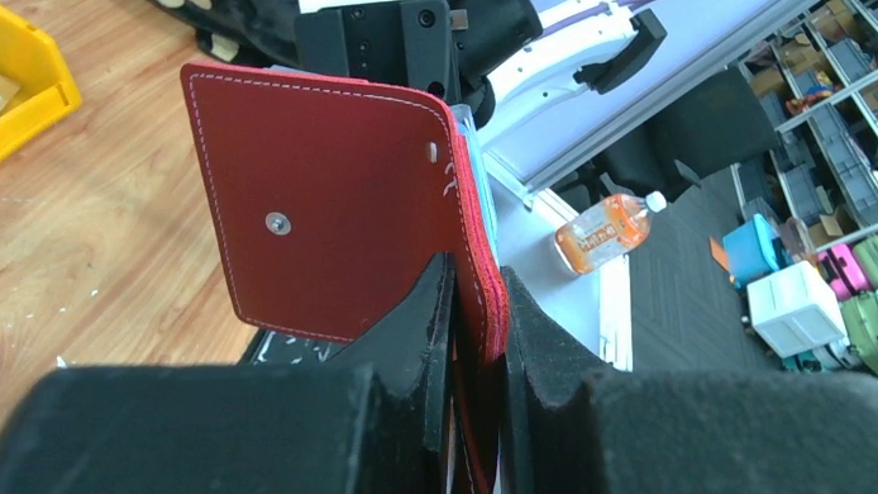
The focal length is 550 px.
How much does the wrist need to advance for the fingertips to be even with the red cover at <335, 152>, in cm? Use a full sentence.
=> Along where the gripper points, the separation between its tips and the red cover at <335, 152> is 3.1 cm.
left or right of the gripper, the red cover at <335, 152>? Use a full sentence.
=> From the hand's current position, the red cover at <335, 152> is to the left.
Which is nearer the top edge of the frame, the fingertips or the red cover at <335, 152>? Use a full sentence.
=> The red cover at <335, 152> is nearer the top of the frame than the fingertips.
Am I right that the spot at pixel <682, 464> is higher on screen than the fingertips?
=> No.
